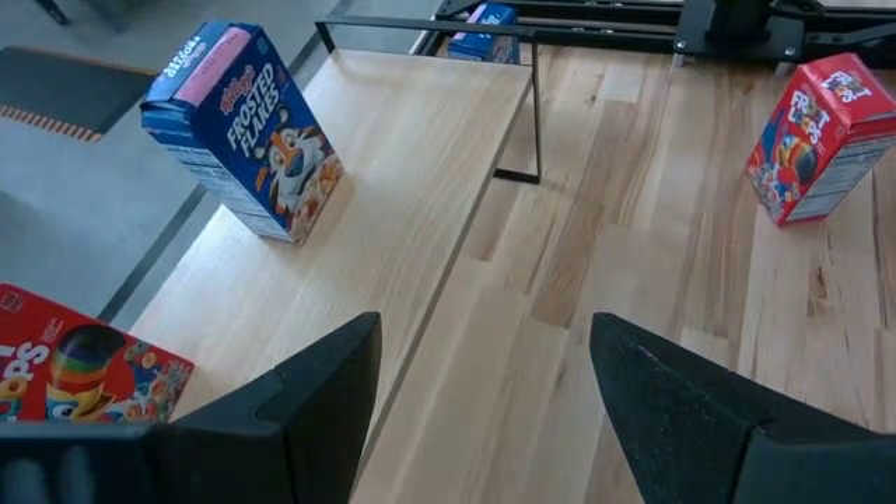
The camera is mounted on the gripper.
> Confirm or deny: the blue cereal box @ (228,116) is wider than 160 mm. Write 1 for yes and 0 for no.
0
> Which object lies further away from the lens, the blue cereal box @ (228,116) or the red box @ (829,135)? Use a full sentence.
Comparing the blue cereal box @ (228,116) with the red box @ (829,135), the object at greater depth is the red box.
> What is the maximum extent of the blue cereal box @ (228,116)? Use a full sentence.
Along its longest axis, the blue cereal box @ (228,116) measures 124 mm.
